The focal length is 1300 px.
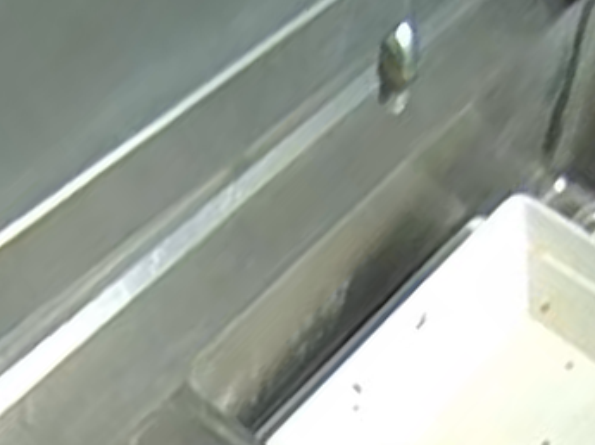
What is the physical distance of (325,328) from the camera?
0.94m

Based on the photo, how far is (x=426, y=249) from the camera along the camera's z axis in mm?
1108

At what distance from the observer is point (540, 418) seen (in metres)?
0.96

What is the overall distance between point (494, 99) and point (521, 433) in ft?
0.97

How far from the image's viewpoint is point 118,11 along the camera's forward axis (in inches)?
13.58

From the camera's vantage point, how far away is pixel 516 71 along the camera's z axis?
108.9cm

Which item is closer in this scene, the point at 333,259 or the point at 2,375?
the point at 2,375

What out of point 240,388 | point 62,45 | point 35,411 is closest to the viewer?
point 62,45

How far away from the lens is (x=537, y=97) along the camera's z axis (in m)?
1.13

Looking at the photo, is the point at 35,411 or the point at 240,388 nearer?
the point at 35,411

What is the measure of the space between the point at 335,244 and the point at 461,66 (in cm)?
21.2

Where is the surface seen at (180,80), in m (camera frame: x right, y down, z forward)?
(-0.029, -0.035, 0.326)

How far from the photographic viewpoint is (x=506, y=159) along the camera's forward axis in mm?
1150

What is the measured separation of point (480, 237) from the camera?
3.359 ft

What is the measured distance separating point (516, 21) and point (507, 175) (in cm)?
16.8

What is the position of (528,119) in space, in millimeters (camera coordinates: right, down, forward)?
(203, -90, 1136)

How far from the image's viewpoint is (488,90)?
3.547ft

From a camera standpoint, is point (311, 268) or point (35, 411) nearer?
point (35, 411)

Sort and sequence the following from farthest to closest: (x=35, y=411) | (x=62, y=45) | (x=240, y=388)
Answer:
(x=240, y=388), (x=35, y=411), (x=62, y=45)

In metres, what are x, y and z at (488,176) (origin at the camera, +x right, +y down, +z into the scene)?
(0.169, -0.040, 1.142)

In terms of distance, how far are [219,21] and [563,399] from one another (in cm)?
68.9

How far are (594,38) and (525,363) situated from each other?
0.30m

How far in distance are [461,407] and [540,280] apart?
0.12 m
